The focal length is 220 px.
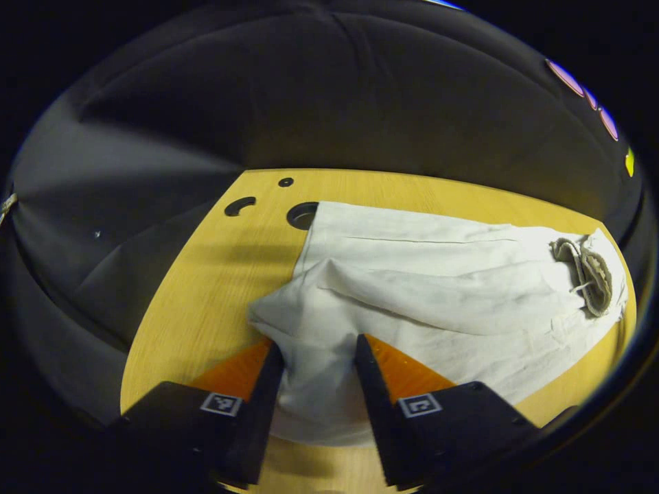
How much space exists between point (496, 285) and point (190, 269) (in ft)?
0.986

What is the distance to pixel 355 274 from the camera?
156mm

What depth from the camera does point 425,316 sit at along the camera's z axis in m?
0.138

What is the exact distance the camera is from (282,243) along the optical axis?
0.704ft

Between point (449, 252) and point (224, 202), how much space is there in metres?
0.287

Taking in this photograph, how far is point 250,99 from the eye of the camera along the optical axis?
7.89 inches

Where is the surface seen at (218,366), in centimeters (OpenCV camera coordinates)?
(-5.5, 6.8, 8.4)

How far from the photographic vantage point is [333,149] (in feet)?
0.955

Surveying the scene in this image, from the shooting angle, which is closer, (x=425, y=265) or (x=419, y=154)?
(x=425, y=265)

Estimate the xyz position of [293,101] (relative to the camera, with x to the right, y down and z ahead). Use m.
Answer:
(-0.043, -0.202, 0.210)

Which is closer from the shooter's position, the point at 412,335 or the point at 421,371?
the point at 421,371

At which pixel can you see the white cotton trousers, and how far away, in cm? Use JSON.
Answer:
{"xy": [434, 289], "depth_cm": 15.7}

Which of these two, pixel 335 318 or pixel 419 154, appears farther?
pixel 419 154

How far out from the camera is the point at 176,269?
18.9 cm

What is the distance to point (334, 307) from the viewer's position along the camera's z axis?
15.0 centimetres

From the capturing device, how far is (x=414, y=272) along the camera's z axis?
17.7 centimetres

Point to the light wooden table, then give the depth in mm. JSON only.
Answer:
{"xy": [193, 296], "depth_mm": 166}

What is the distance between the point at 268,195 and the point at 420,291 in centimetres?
22.8

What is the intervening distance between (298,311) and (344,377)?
6.0 centimetres
